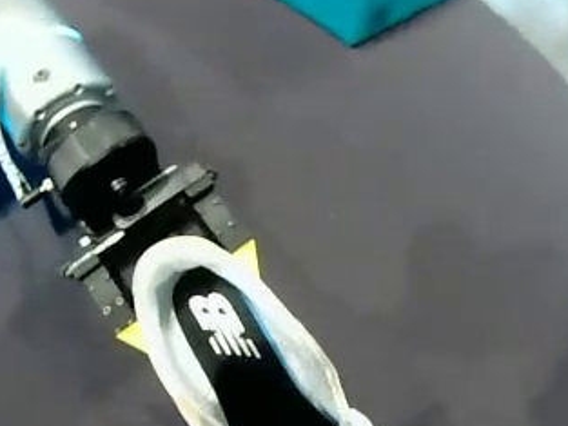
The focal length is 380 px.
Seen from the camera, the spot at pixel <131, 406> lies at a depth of 26 cm.
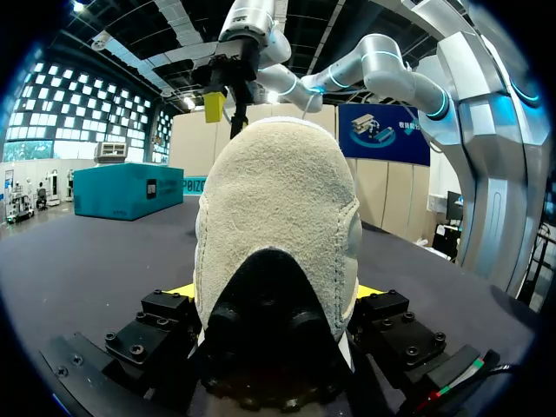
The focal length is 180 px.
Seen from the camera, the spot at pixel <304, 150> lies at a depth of 6 cm.
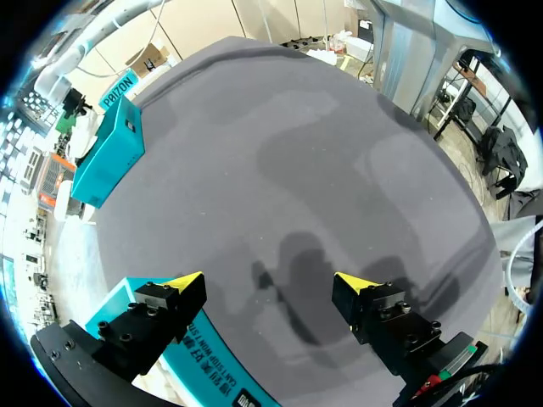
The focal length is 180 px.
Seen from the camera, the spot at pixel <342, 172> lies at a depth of 30 cm.
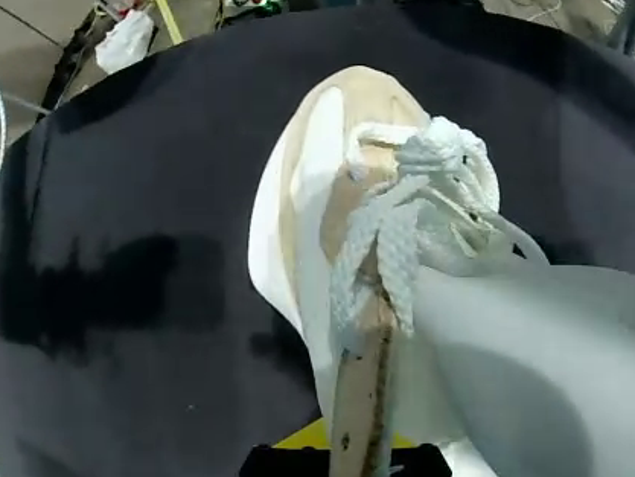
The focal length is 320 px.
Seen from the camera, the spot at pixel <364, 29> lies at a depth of 25 cm.
